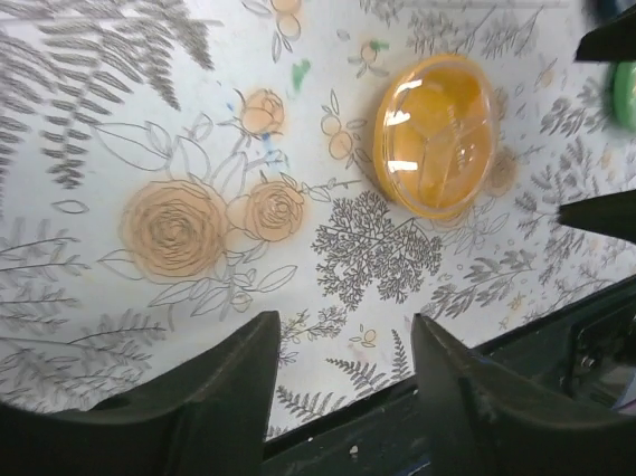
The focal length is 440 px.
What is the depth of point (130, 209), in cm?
15.7
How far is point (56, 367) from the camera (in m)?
0.157
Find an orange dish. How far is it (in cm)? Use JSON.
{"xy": [438, 125], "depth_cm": 21.6}
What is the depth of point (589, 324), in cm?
37.2
